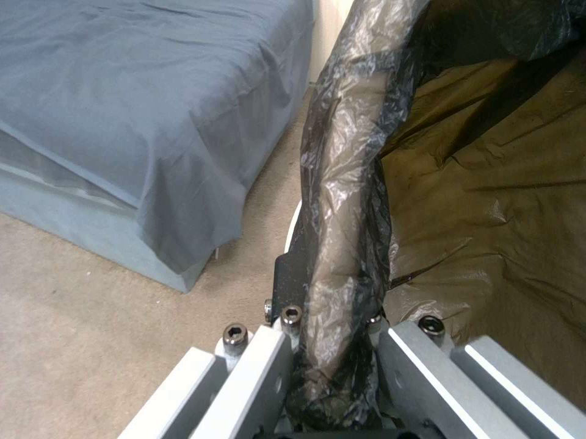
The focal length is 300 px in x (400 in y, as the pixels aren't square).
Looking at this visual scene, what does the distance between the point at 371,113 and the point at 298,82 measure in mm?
734

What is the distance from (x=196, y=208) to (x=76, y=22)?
1.591 feet

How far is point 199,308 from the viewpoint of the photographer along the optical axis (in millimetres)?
589

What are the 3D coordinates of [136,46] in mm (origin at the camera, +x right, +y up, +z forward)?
(-297, 254, 562)

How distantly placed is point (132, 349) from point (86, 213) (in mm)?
205

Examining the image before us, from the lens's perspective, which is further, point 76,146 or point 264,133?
point 264,133

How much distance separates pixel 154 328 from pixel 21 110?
33.5cm

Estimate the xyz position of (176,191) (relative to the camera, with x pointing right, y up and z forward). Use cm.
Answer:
(-16.6, 3.5, 42.7)

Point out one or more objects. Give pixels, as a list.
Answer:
- crinkled dark bag (342, 202)

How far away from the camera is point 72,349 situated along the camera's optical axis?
53.0cm

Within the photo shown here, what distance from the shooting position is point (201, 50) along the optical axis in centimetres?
54.8

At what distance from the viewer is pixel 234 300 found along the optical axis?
599mm

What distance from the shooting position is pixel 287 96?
72.6cm

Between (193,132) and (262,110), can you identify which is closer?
(193,132)

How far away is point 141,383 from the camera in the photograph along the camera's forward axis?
20.08 inches

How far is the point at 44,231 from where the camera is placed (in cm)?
68.8

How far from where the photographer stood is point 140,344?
54.9cm

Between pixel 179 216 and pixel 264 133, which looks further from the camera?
pixel 264 133
